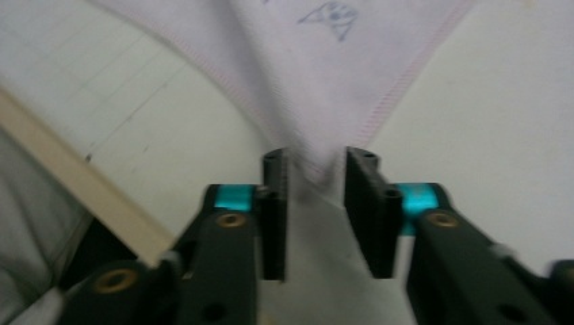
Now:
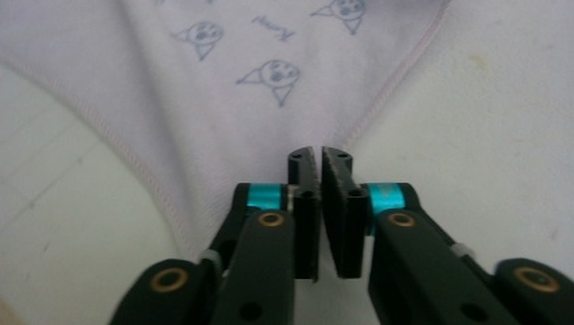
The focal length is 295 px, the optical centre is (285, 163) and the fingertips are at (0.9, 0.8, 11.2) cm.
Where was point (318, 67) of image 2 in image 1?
[374, 8]
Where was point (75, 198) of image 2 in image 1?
[164, 114]
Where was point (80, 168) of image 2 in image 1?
[165, 92]
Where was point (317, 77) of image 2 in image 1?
[370, 19]
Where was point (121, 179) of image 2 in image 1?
[202, 100]
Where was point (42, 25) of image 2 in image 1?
out of view
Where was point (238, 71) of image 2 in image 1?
[300, 11]
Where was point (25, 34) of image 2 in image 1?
out of view
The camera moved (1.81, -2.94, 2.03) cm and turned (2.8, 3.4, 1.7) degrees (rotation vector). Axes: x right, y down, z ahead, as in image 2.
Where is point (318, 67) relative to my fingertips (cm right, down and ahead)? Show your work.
Match in image 1: (374, 8)
Lens distortion: small
Corrected for the turn = (374, 8) rotated by (-2.8, -3.4, -1.7) degrees = (349, 26)
Shift in y = 26 - 67 = -41 px
Pixels from centre = 26 - 163 = -137 px
Depth = (focal length * move down - pixels from centre * move ahead) / shift = (295 * (-2.94) - (-137) * 2.03) / (-41) = (-867.3 - (-278.11)) / (-41) = -589.19 / (-41) = 14.4 cm
Right of the camera = (x - centre x) * depth / focal length = (318 - 285) * 14.4 / 295 = 1.6 cm
Down from the camera = (y - centre y) * depth / focal length = (67 - 163) * 14.4 / 295 = -4.7 cm
Offset = (right, down, depth) - fingertips = (1.6, -4.7, 14.4) - (0.9, 0.8, 11.2) = (0.7, -5.5, 3.2) cm
If I closed now, would that point be between the fingertips? no
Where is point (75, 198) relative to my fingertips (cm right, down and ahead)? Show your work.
Match in image 1: (164, 114)
Lens distortion: small
Corrected for the turn = (164, 114) rotated by (-2.8, -3.4, -1.7) degrees = (143, 132)
Shift in x = 143 - 75 = 68 px
Pixels from centre = 143 - 285 = -142 px
Depth = (focal length * move right - pixels from centre * move ahead) / shift = (295 * 1.81 - (-142) * 2.03) / 68 = (533.95 - (-288.26)) / 68 = 822.21 / 68 = 12.1 cm
Right of the camera ~ -8.8 cm
Down from the camera ~ 1.5 cm
Offset = (right, down, depth) - fingertips = (-8.8, 1.5, 12.1) - (0.9, 0.8, 11.2) = (-9.7, 0.7, 0.9) cm
If I closed now, would that point be between the fingertips? no
